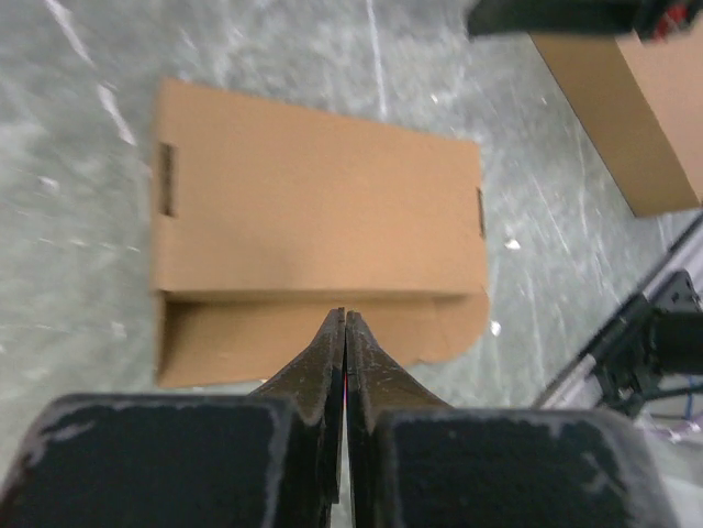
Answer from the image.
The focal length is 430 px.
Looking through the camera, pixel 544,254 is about 36.9 cm away.
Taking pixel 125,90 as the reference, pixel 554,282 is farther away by 15.4 cm.
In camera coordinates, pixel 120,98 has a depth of 21.7 cm.
